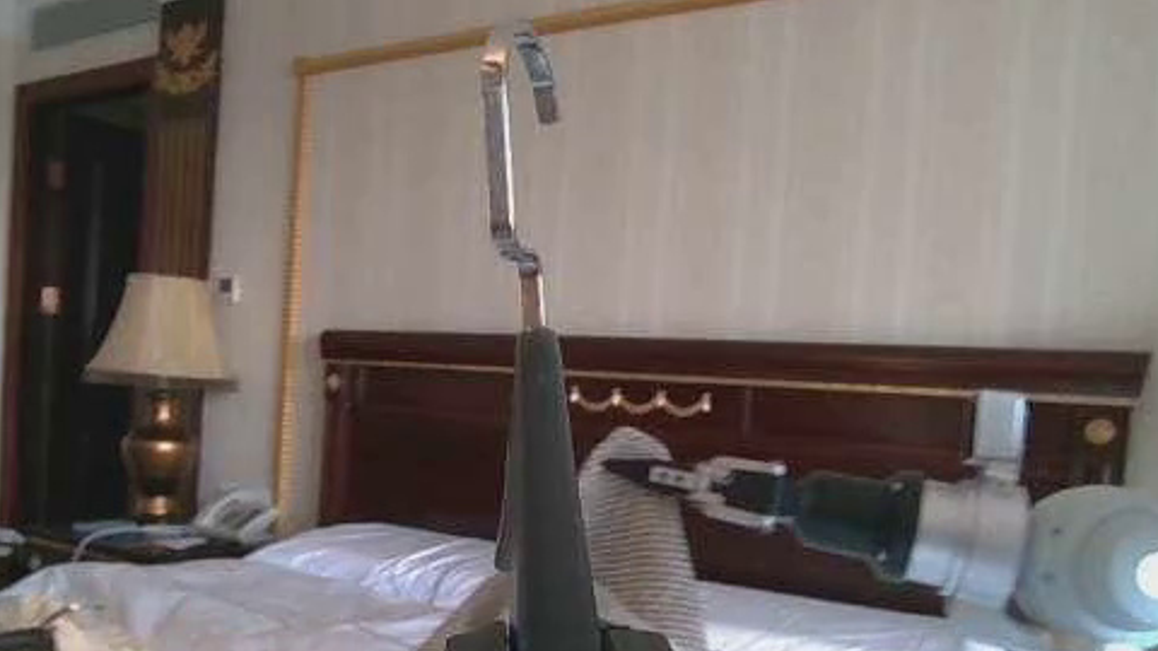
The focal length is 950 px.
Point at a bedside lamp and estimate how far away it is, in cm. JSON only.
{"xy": [160, 348], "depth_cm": 269.6}
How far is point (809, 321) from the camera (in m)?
2.056
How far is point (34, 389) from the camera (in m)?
3.724
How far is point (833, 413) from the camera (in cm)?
197.3
